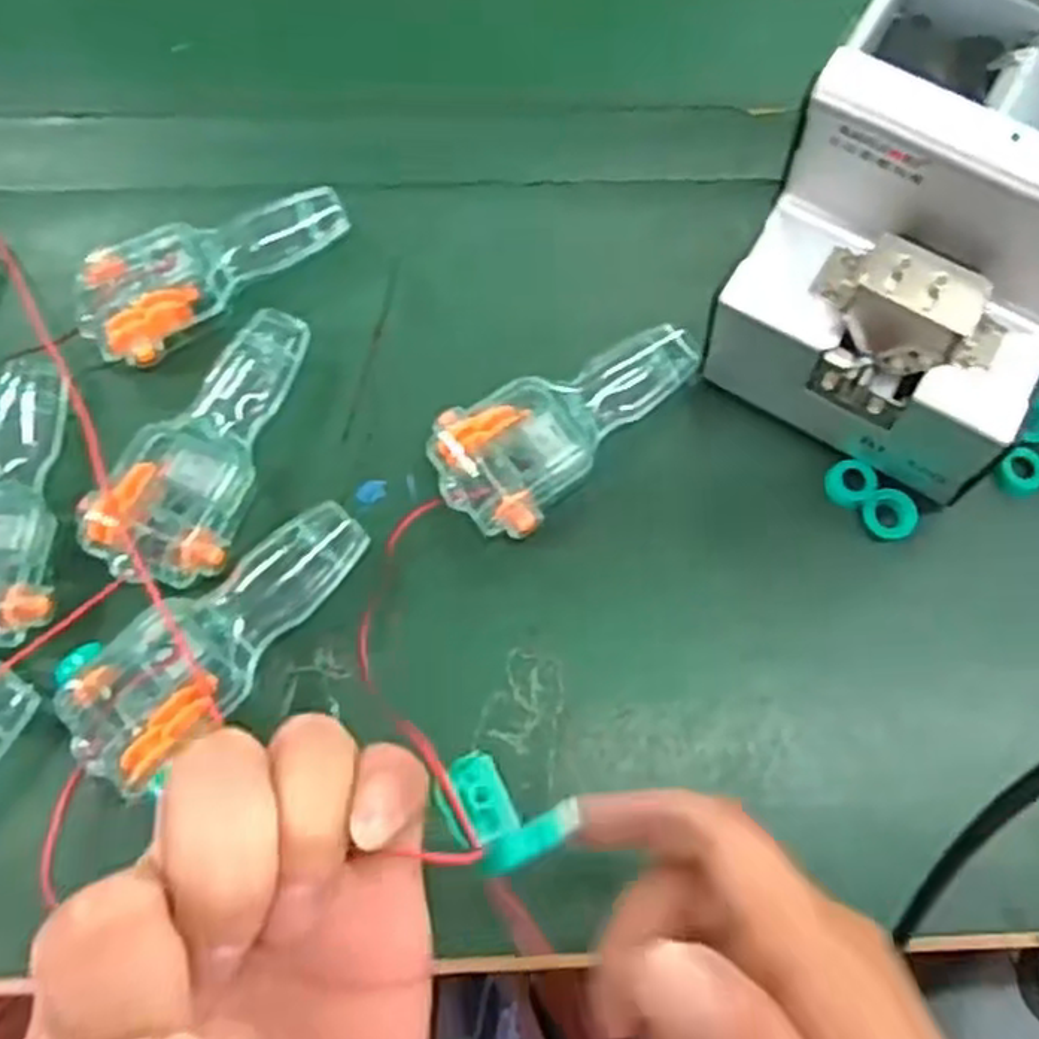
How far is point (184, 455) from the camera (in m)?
0.41
